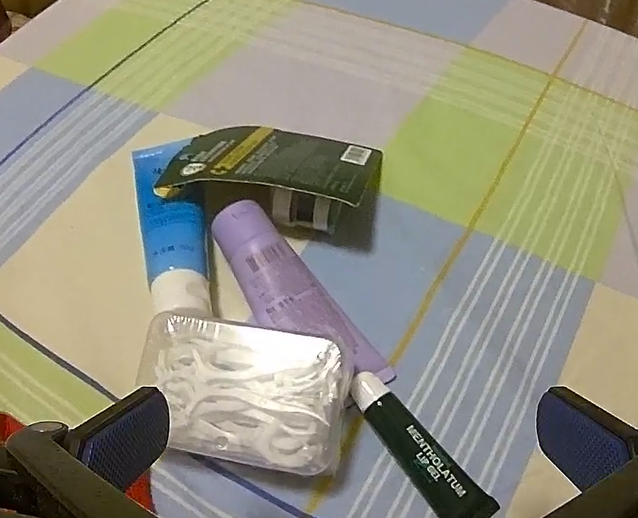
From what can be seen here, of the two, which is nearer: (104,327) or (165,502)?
(165,502)

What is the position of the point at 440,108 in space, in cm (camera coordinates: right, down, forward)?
(8.0, -10.0, 37.0)

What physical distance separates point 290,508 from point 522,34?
39.4 centimetres

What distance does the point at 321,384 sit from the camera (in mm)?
226

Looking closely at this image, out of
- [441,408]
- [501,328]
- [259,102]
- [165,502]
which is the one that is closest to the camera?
[165,502]

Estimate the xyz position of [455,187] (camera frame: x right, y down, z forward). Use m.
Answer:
(0.079, -0.041, 0.327)

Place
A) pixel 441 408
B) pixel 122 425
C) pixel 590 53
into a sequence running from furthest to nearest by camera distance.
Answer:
pixel 590 53, pixel 441 408, pixel 122 425

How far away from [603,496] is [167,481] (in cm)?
20.2

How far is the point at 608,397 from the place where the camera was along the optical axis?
0.810 ft

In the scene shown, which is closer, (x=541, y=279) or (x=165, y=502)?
(x=165, y=502)

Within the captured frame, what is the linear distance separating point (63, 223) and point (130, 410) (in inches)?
9.31

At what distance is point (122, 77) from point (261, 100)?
0.113 meters

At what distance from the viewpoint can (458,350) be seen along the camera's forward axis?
0.868ft

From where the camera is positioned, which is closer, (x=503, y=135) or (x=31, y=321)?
(x=31, y=321)

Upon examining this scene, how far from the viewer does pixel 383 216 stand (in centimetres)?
31.5

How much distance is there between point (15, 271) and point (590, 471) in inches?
11.79

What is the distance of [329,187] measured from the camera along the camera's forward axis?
282mm

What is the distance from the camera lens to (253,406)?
223mm

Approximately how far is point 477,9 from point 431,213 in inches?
9.48

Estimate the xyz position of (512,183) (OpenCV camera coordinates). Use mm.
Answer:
(114, -45, 329)

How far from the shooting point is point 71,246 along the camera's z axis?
307mm

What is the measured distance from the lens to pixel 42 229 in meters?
0.314

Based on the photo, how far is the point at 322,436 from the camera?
0.218 metres
